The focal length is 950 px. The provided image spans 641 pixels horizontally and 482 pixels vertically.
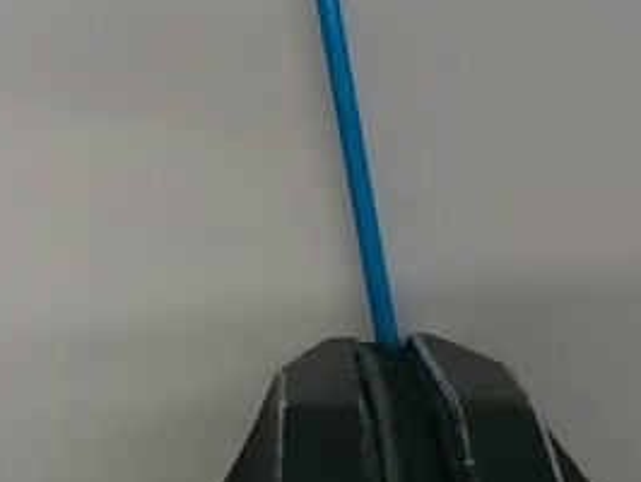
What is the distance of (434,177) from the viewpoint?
103 millimetres

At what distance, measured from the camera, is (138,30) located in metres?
0.11

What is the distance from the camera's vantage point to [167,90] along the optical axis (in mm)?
108

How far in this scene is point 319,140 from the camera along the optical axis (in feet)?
0.34

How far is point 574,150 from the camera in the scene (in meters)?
0.10

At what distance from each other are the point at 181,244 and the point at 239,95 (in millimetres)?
18

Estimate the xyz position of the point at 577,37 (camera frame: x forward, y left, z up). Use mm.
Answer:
(98, -26, 21)

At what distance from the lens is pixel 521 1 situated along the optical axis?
0.10m

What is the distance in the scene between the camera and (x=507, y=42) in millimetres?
100

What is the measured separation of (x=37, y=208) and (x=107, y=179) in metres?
0.01

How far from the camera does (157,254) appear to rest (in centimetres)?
11.0

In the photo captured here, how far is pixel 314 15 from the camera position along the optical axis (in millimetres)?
102

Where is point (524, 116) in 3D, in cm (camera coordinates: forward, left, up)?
(10.0, -2.1, 1.3)

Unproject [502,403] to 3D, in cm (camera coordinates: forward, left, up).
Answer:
(7.2, -1.4, -1.2)

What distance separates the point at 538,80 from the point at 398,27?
1.6cm
